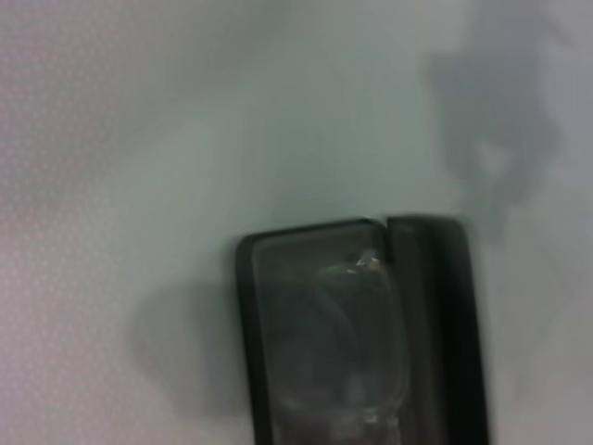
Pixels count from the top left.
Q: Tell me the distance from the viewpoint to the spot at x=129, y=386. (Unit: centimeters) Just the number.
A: 21.1
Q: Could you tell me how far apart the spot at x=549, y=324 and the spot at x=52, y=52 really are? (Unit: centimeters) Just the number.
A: 29.4
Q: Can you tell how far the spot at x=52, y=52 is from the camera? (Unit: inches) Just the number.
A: 8.0
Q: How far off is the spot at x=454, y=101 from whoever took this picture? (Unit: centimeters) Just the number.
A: 30.0
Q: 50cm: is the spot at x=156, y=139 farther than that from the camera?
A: No.
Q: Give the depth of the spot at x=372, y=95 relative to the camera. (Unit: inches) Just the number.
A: 10.7
